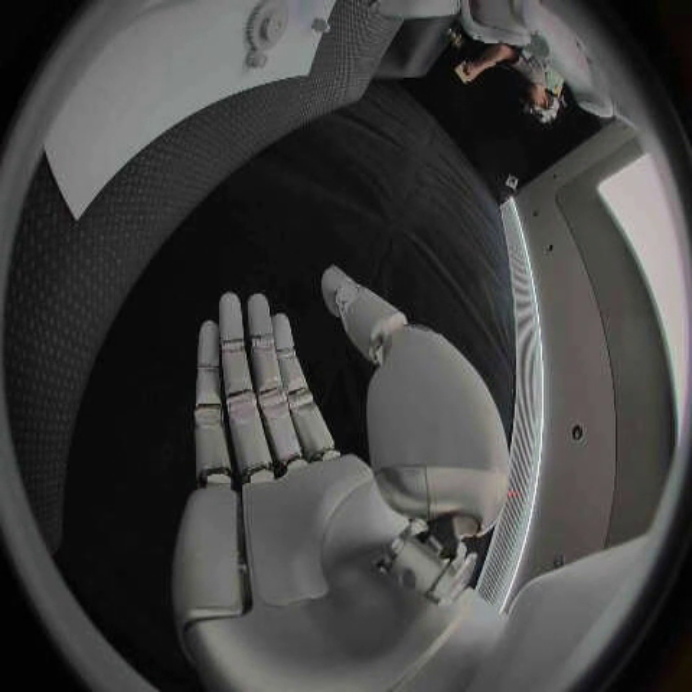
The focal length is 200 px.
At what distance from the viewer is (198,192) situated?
208 millimetres

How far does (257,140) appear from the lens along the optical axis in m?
0.255

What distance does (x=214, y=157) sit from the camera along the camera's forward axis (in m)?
0.195
